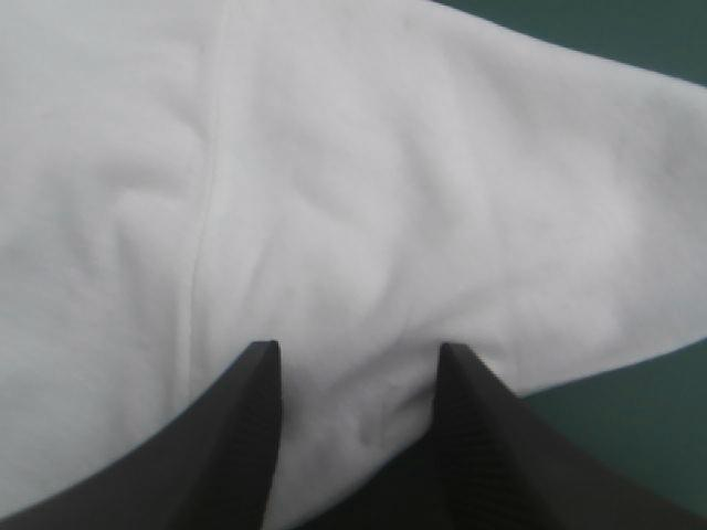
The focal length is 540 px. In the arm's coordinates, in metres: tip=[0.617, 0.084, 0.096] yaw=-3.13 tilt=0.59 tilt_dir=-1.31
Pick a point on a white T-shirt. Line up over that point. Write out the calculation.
White T-shirt: at (331, 200)
Going straight down, the gripper lands at: (359, 382)
Offset right in the picture ≈ -0.008 m
Offset up in the picture ≈ 0.043 m
Picture right, in the arm's axes = (cos(yaw), sin(yaw)) = (cos(-3.13), sin(-3.13)) = (-1.000, -0.012)
Picture up, in the arm's axes = (-sin(yaw), cos(yaw)) = (0.012, -1.000)
Move = offset right · picture right + offset up · picture up = -0.008 · (-1.000, -0.012) + 0.043 · (0.012, -1.000) = (0.009, -0.043) m
Goal = tip + move = (0.617, 0.084) + (0.009, -0.043) = (0.626, 0.041) m
Length of the move = √(0.009² + (-0.043)²) = 0.044 m
Lined up before moving (within 0.02 m)? 0.044 ≥ 0.02, so no
